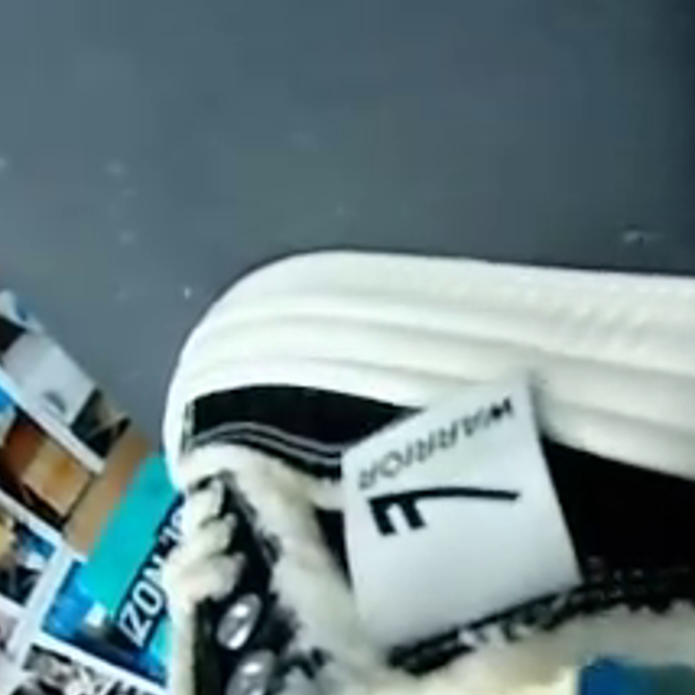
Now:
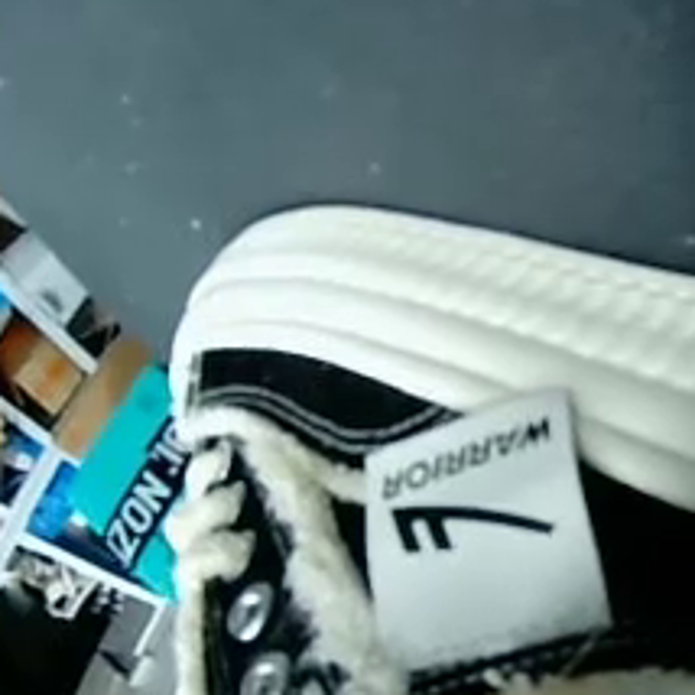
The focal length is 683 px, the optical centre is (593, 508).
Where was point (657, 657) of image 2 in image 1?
[627, 599]
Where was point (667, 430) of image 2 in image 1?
[627, 402]
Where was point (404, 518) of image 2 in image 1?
[379, 505]
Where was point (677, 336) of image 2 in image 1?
[632, 323]
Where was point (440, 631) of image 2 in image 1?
[416, 605]
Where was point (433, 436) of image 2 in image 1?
[404, 428]
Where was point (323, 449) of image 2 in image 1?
[307, 467]
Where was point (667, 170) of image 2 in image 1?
[601, 164]
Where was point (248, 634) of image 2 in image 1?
[236, 642]
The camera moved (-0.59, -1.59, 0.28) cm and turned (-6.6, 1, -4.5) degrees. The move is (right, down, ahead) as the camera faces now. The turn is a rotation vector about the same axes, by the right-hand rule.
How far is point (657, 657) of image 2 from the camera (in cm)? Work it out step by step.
Same point in image 1: (627, 599)
Lens distortion: small
Corrected for the turn = (627, 599) rotated by (6.6, -1, 4.5) degrees = (611, 522)
Shift in y = 522 − 657 = -135 px
Pixels from centre = 522 − 508 = 14 px
Depth = (focal length × move down − pixels from centre × move ahead) / shift = (683 × (-1.59) − 14 × 0.28) / (-135) = (-1085.97 − 3.92) / (-135) = -1089.89 / (-135) = 8.1 cm
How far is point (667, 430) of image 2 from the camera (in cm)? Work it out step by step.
Same point in image 1: (627, 402)
Lens distortion: small
Corrected for the turn = (627, 402) rotated by (6.6, -1, 4.5) degrees = (627, 322)
Shift in y = 322 − 430 = -108 px
Pixels from centre = 322 − 508 = -186 px
Depth = (focal length × move down − pixels from centre × move ahead) / shift = (683 × (-1.59) − (-186) × 0.28) / (-108) = (-1085.97 − (-52.08)) / (-108) = -1033.89 / (-108) = 9.6 cm
